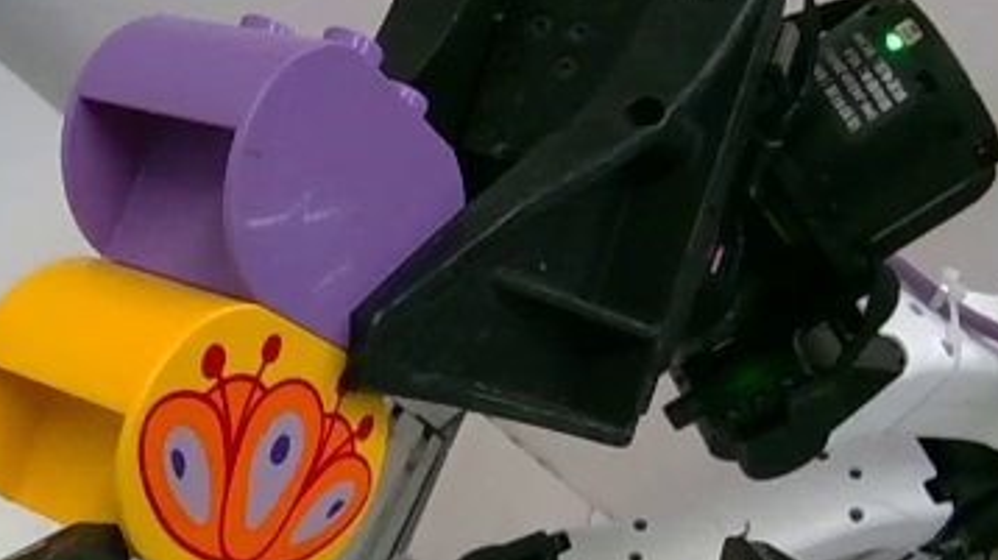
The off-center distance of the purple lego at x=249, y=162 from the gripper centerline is 2.0 cm left.
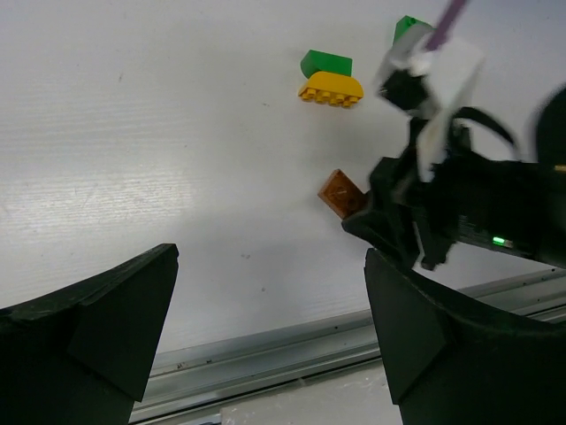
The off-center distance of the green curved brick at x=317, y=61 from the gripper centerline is 3.8 cm right.
